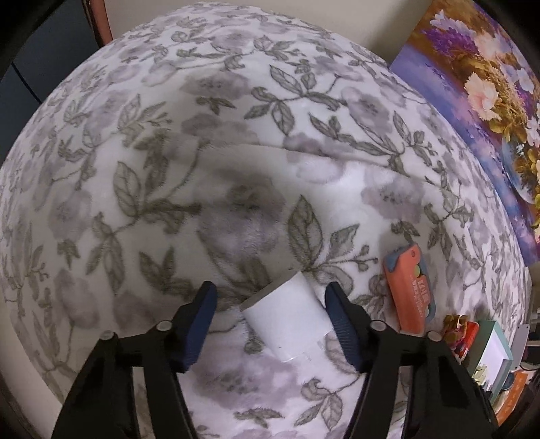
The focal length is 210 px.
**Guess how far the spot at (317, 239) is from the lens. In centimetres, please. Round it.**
Approximately 14 cm

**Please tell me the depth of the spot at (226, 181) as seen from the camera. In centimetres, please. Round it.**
Approximately 14 cm

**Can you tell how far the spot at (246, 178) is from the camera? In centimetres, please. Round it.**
Approximately 15 cm

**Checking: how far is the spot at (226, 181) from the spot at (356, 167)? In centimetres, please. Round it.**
Approximately 10 cm

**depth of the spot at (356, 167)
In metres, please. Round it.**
Approximately 0.15 m

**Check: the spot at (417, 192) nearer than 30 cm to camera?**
Yes

